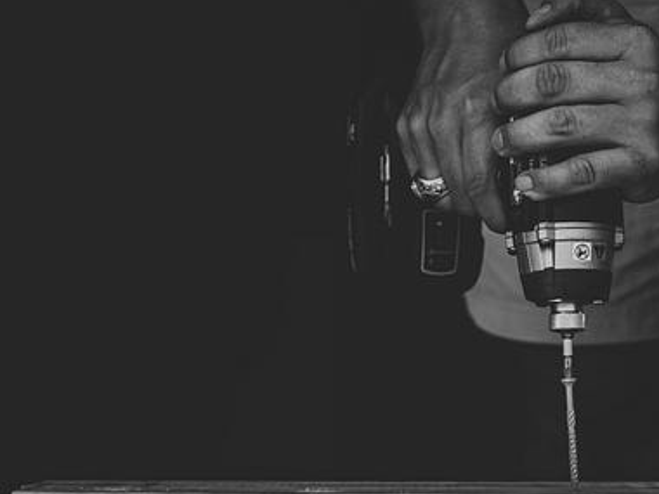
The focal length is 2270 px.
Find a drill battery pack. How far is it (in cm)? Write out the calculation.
Position in the image: (396, 210)
Edge pixels: (354, 97), (432, 290)
Size in the image = sqrt((432 - 354)**2 + (290 - 97)**2) = 208 px
Real size ~ 13.7 cm
Distance = focal length * real size / size in the image = 2270 * 13.7 / 208 = 149.5 cm
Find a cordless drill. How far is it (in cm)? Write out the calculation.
Position in the image: (455, 241)
Edge pixels: (349, 160), (600, 302)
Size in the image = sqrt((600 - 349)**2 + (302 - 160)**2) = 288 px
Real size ~ 19.0 cm
Distance = focal length * real size / size in the image = 2270 * 19.0 / 288 = 149.8 cm
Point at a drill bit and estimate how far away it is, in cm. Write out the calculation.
Position in the image: (571, 409)
Edge pixels: (566, 331), (574, 486)
Size in the image = sqrt((574 - 566)**2 + (486 - 331)**2) = 155 px
Real size ~ 8.7 cm
Distance = focal length * real size / size in the image = 2270 * 8.7 / 155 = 127.4 cm
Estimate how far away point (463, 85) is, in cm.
139.9
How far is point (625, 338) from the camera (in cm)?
174.1
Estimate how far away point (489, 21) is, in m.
1.415
